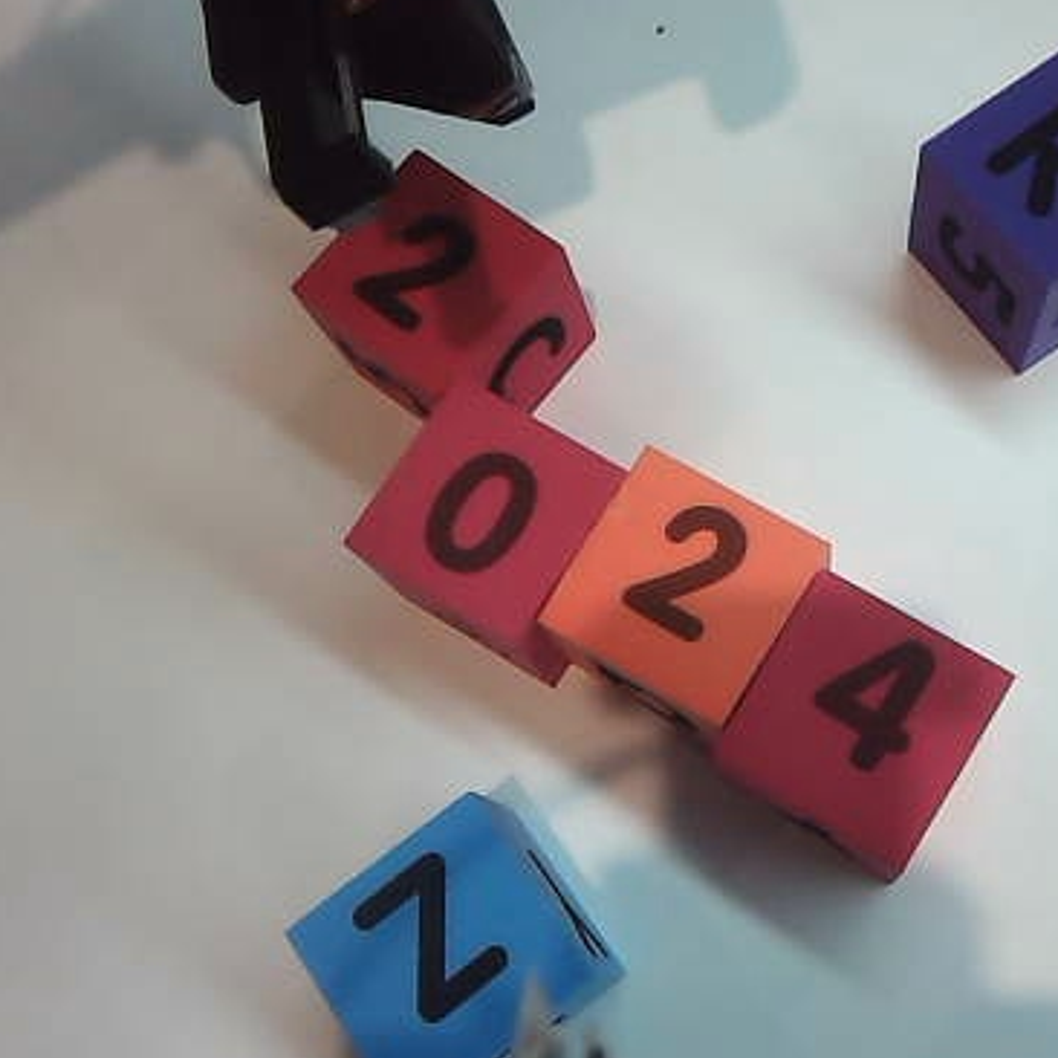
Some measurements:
[request] After rotating the frame by 180°, which direction from the red foam cube at (x=865, y=709), right or left, would you look to find the orange block at (x=686, y=579)?
[reply] right
[request] If the arms must not cross, with one working from the image's left and the other from its right, which object goes to the right arm, the red foam cube at (x=865, y=709) or the orange block at (x=686, y=579)?
[reply] the red foam cube
